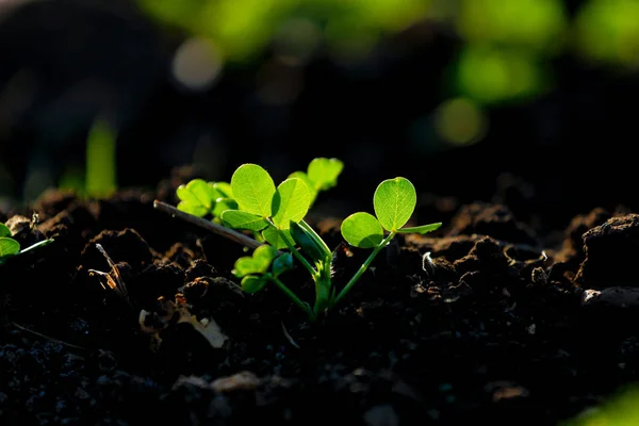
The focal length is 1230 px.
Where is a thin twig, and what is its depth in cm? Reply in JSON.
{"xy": [208, 225], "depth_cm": 29.1}
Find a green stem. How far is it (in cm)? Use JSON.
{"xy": [364, 266], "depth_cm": 26.4}
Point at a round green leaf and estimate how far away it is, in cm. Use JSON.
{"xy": [394, 202], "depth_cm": 26.5}
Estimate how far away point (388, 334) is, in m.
0.261
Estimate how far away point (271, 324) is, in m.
0.270
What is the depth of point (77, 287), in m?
0.289
